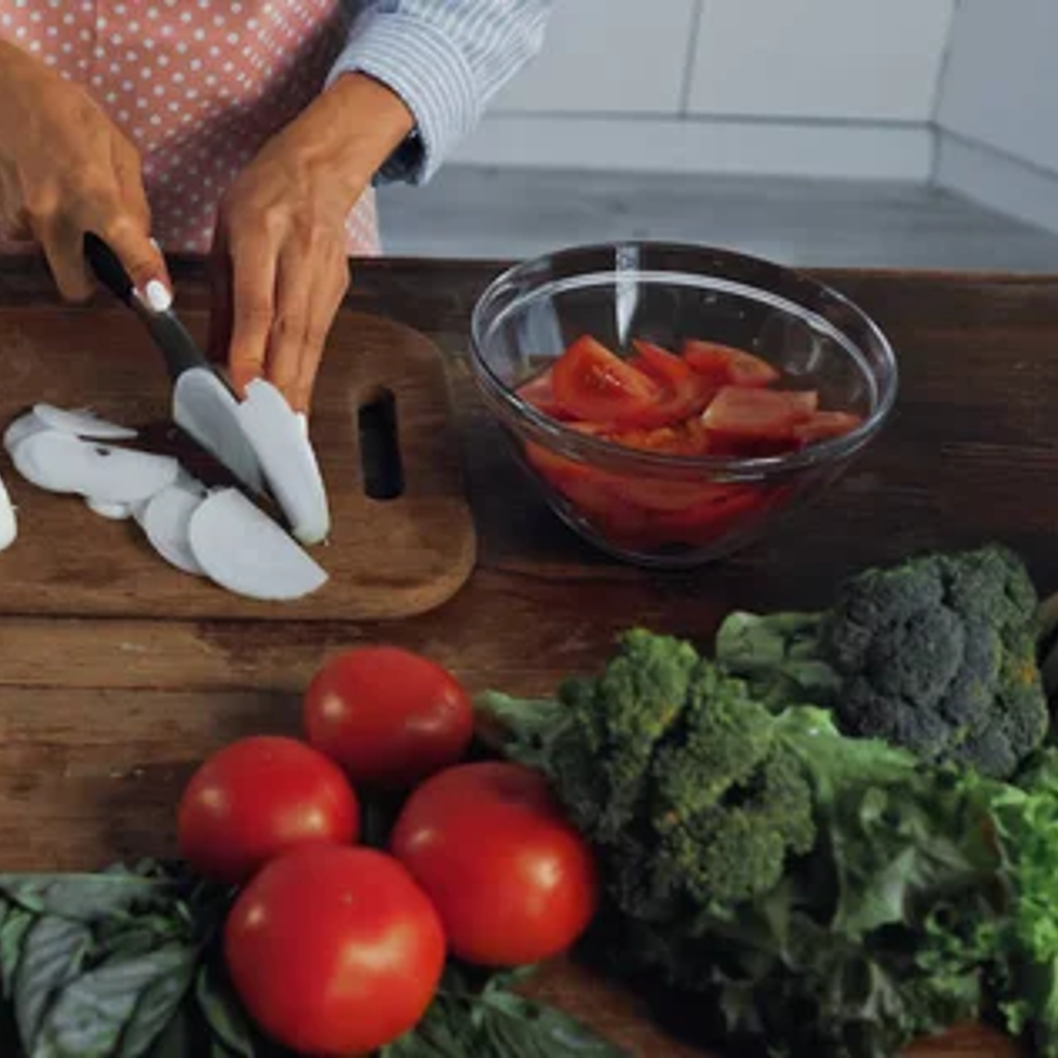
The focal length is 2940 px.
Judging by the image, how wide do you think the glass bowl at column 684, row 453 is? Answer: Approximately 0.19 m.
Depth reading at the glass bowl at column 684, row 453? Answer: Its depth is about 1.31 m.
Range to the kitchen utensil at column 61, row 554? Answer: Around 1.33 m.
What is the Euclidean distance between the kitchen utensil at column 61, row 554 and the glass bowl at column 684, row 453? Answer: About 0.28 m.
